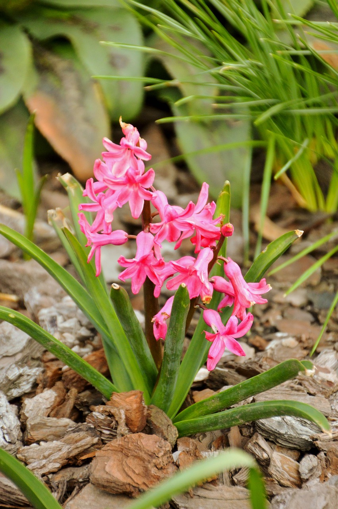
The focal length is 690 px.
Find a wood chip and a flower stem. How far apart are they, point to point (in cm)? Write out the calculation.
Wood chip: pixel (132, 463), depth ≈ 43.2 cm
Flower stem: pixel (149, 298), depth ≈ 46.0 cm
Offset across the image ≈ 10.2 cm
Depth offset = 46.0 - 43.2 = 2.8 cm
Distance = √(offset across the image² + depth offset²) = √(10.2² + 2.8²) = 10.6 cm
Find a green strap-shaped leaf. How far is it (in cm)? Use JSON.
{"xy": [112, 327], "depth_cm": 47.9}
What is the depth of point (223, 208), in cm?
48.3
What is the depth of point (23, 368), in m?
0.527
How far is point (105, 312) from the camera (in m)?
0.481
